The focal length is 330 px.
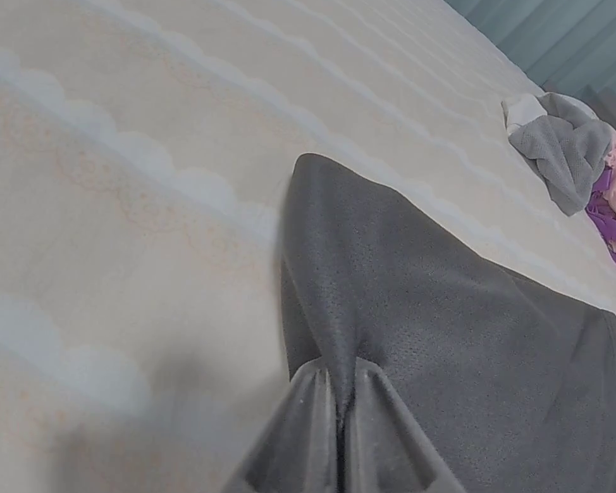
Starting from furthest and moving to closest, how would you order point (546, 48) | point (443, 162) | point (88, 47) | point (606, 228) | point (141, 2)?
1. point (546, 48)
2. point (606, 228)
3. point (443, 162)
4. point (141, 2)
5. point (88, 47)

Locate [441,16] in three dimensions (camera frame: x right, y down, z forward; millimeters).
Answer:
(304, -529, 607)

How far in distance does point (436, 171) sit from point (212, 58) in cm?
17.0

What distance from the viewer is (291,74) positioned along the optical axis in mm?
193

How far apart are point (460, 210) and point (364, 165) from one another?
3.33 inches

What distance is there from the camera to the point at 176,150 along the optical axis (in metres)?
0.130

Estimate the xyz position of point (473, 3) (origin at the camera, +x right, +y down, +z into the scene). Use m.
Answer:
(0.701, -1.033, 1.059)

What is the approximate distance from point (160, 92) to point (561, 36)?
1734mm

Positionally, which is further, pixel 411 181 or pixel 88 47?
pixel 411 181

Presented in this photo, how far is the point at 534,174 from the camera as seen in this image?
353 millimetres

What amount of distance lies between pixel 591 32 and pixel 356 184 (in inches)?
68.75

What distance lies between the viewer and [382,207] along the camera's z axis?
158 millimetres

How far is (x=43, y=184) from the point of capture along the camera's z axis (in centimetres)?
9.7

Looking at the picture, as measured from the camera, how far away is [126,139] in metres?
0.120

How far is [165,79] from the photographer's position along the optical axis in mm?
142

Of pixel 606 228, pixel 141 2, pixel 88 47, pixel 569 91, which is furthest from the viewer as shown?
pixel 569 91

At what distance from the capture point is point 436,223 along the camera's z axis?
6.98 inches

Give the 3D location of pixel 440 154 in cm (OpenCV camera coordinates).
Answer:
(10.5, -7.2, 24.1)

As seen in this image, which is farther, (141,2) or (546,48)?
(546,48)

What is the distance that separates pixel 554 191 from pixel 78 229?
476 millimetres

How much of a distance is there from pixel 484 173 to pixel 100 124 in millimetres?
290

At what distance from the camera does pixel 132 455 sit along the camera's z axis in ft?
0.262

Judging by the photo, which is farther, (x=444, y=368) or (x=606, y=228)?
(x=606, y=228)
